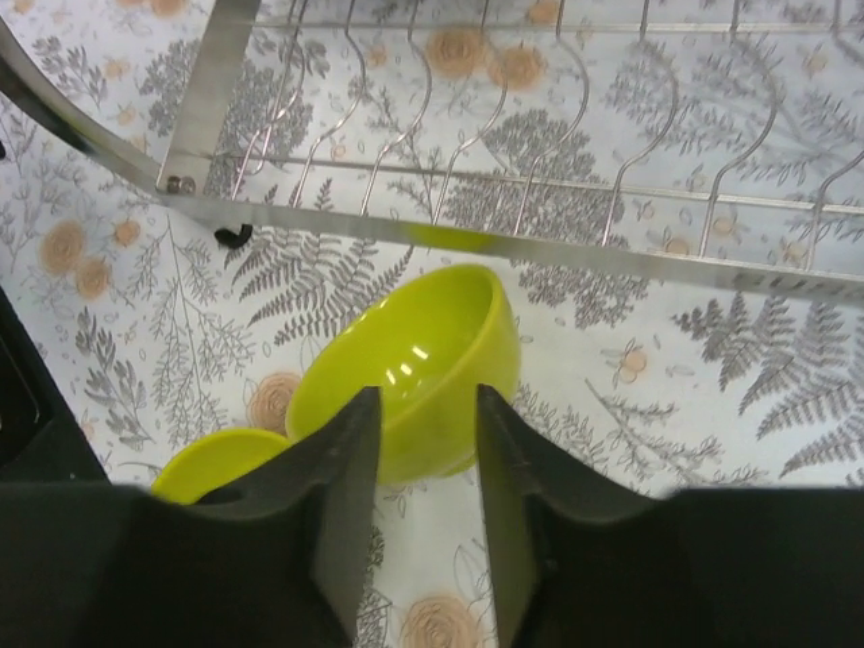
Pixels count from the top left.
Is the gripper's aim off the lime green bowl at x=439, y=338 by no more than 2 inches? Reply YES or NO.
NO.

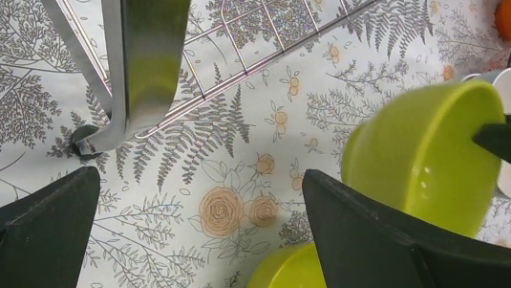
Is the gripper's aim off the lime green bowl at x=414, y=158 by no more than 2 inches? Reply YES or NO.
NO.

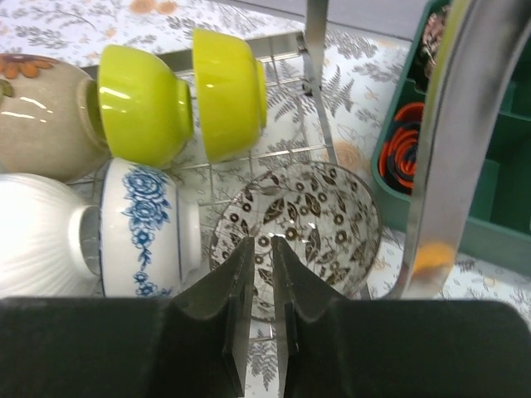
Is the gripper's aim off the beige floral bowl at x=316, y=205 by no more than 2 inches? Reply YES or NO.
NO.

